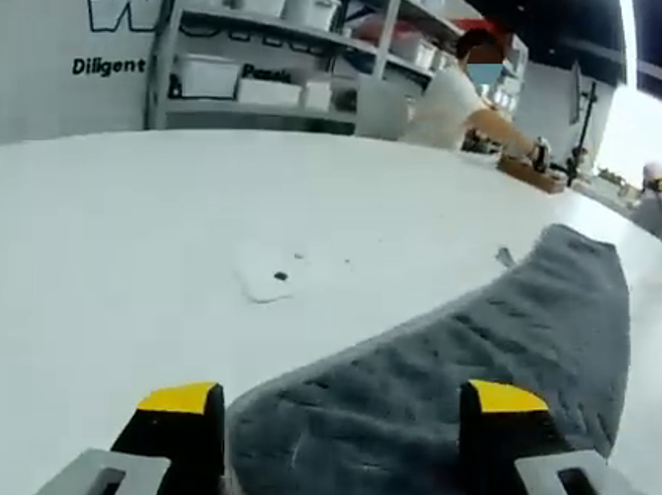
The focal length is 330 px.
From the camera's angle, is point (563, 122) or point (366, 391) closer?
point (366, 391)

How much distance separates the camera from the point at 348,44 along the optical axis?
1994mm

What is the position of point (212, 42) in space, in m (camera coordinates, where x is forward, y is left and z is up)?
(1.935, 0.862, 1.466)

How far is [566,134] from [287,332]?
5.930m

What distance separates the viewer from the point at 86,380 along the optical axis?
124 millimetres

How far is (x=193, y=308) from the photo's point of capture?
19.6 cm

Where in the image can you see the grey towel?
(419,394)

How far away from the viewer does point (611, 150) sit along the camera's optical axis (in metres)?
3.732

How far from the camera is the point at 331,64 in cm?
261.3

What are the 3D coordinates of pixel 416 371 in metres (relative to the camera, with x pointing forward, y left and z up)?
(0.174, -0.048, -0.070)

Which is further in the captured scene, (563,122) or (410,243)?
(563,122)

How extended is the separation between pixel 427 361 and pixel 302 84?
2.464 meters

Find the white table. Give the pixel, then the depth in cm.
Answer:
(66, 288), 17.4 cm

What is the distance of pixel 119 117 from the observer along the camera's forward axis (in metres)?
1.773

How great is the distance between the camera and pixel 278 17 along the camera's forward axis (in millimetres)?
1572

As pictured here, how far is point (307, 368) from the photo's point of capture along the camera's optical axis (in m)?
0.167

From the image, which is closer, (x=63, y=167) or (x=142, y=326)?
(x=142, y=326)

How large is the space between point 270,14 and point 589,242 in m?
1.904

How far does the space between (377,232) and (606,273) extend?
398 millimetres
